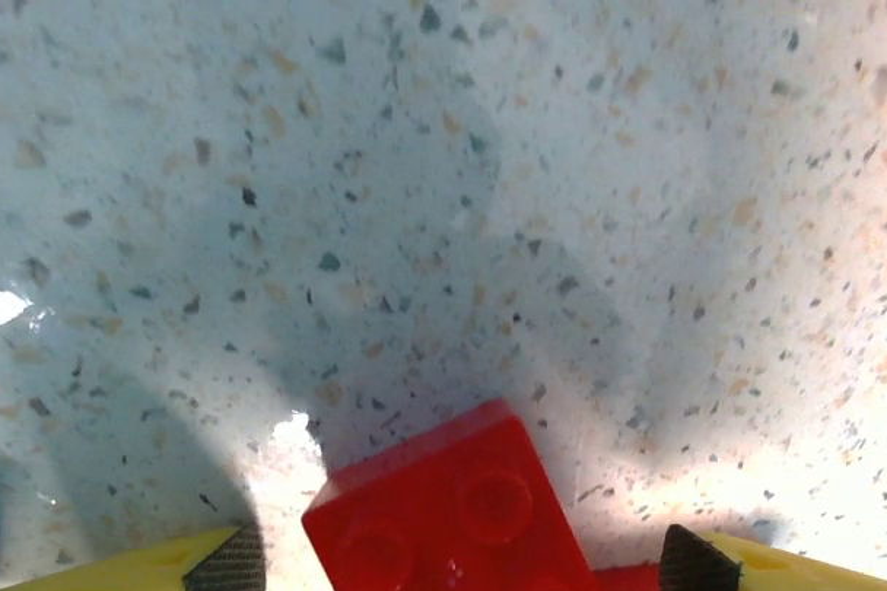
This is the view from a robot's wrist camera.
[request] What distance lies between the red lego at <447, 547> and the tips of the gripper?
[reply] 0.9 inches
